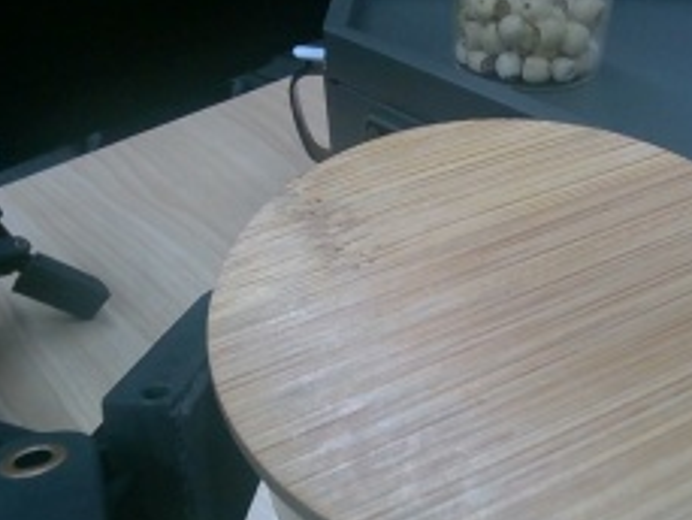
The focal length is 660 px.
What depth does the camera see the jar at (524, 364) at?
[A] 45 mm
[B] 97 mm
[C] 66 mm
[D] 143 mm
C
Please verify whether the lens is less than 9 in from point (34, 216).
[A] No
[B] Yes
A
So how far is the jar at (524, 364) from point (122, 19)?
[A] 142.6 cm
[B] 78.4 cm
A
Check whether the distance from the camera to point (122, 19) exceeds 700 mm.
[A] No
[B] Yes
B
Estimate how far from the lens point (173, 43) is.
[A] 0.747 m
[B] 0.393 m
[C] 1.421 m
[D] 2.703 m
C
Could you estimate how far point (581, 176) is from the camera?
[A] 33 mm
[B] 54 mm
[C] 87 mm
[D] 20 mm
C
